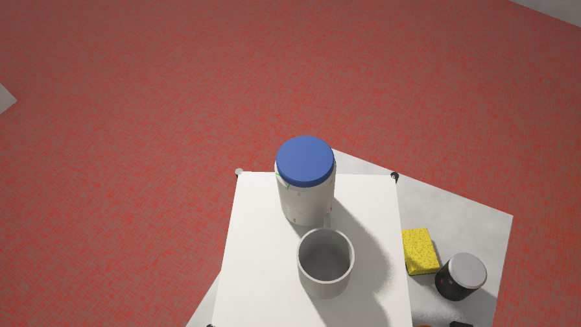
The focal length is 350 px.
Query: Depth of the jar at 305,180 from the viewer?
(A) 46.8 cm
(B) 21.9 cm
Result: (A)
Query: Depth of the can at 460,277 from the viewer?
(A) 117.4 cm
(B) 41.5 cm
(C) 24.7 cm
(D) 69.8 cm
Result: (D)
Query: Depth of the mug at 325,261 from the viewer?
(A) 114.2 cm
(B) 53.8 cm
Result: (B)
